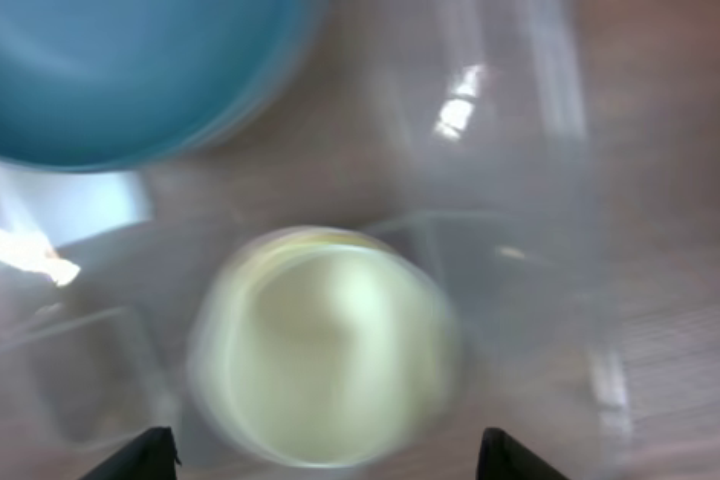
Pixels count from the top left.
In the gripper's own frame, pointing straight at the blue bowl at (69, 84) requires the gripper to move up.
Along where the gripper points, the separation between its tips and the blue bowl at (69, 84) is 179 mm.
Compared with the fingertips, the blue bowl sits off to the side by 123 mm to the left.
